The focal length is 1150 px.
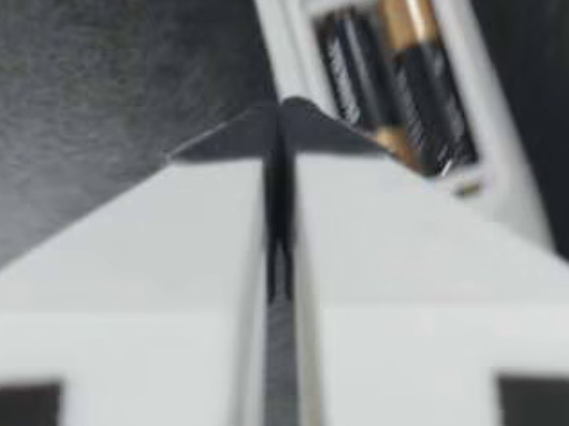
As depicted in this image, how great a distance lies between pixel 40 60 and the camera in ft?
1.089

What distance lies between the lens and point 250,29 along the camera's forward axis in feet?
1.036

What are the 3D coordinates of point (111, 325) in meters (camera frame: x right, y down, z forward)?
(-0.010, 0.007, 0.068)

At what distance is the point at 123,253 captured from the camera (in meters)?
0.079

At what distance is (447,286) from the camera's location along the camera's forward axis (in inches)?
2.84

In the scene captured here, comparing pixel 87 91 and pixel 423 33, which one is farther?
pixel 87 91

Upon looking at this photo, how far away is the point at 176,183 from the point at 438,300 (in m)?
0.032

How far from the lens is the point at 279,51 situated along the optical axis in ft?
1.013

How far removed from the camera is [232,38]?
31.6cm

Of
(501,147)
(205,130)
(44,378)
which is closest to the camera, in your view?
(44,378)

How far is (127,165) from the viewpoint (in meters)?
0.315

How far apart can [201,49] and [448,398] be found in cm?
26.3

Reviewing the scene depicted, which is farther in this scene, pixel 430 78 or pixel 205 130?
pixel 205 130

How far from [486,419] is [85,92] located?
275mm

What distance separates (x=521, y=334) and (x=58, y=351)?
0.087ft

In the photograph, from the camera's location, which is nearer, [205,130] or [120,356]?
[120,356]

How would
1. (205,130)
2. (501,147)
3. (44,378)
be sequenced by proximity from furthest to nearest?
(205,130), (501,147), (44,378)

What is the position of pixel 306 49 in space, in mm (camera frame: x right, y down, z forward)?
(5, -40, 282)

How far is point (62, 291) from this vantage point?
7.3 cm

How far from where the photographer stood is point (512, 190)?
0.849 feet

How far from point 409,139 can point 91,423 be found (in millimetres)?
216

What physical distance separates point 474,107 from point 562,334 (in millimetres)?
203

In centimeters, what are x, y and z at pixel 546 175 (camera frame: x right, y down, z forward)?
(6.4, -0.9, 28.3)
